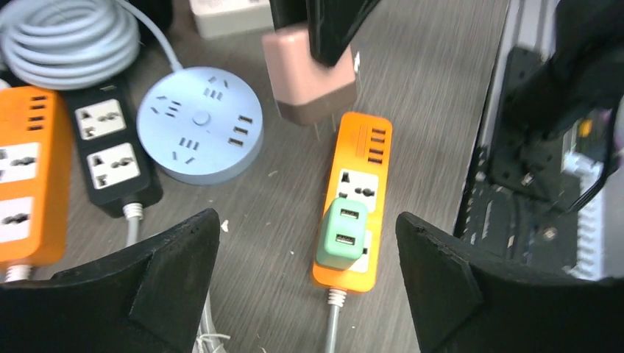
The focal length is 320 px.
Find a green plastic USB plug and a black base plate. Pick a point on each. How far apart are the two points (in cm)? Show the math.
Green plastic USB plug: pixel (343, 228), depth ≈ 20.6 cm
Black base plate: pixel (508, 172), depth ≈ 31.3 cm
Difference in the image plane ≈ 17.9 cm
Depth difference = 31.3 - 20.6 = 10.7 cm
Distance = √(difference in the image plane² + depth difference²) = √(17.9² + 10.7²) = 20.9 cm
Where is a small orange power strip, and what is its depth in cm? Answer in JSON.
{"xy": [35, 126], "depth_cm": 26.9}
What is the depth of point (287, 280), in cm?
26.5
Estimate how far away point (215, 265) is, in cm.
26.4
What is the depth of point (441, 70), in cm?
37.0
